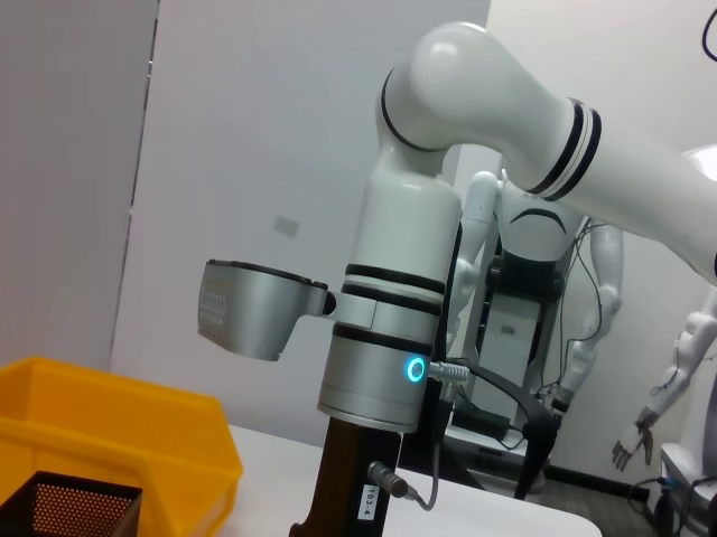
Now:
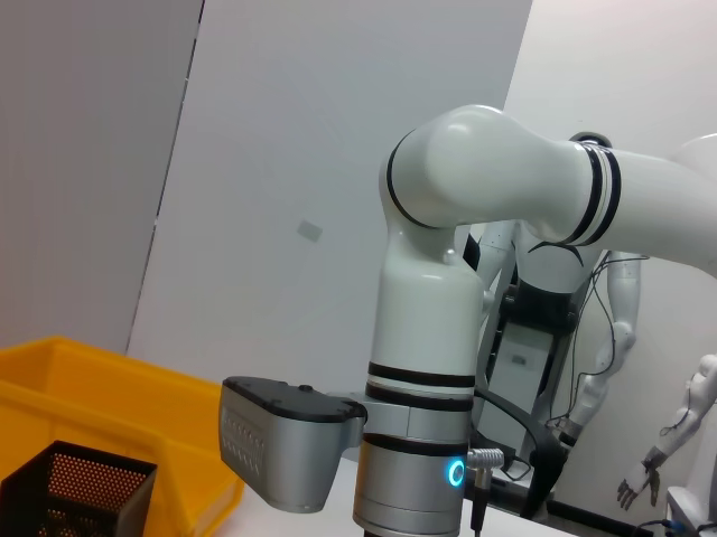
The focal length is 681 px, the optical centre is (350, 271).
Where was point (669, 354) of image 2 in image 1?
[655, 314]
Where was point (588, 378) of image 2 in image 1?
[577, 344]
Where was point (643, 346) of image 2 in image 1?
[629, 312]
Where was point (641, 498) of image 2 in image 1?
[635, 458]
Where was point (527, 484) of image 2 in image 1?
[522, 453]
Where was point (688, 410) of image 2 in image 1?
[677, 368]
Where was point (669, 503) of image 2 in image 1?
[663, 461]
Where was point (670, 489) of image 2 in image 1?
[664, 446]
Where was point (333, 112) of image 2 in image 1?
[301, 104]
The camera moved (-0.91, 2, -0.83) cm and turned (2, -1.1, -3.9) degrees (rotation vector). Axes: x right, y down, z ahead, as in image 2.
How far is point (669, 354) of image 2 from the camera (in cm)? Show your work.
In image 1: (655, 314)
Lens distortion: small
With the camera's turn undone = (655, 314) rotated by (-2, 1.1, 3.9) degrees = (667, 360)
Shift in y = 360 - 354 = 6 px, too small to triangulate
Estimated depth ~ 259.7 cm
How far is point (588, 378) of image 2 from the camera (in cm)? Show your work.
In image 1: (577, 344)
Lens distortion: small
With the camera's turn undone = (577, 344) rotated by (-2, 1.1, 3.9) degrees = (586, 385)
Shift in y = 385 - 378 = 7 px, too small to triangulate
Estimated depth ~ 216.4 cm
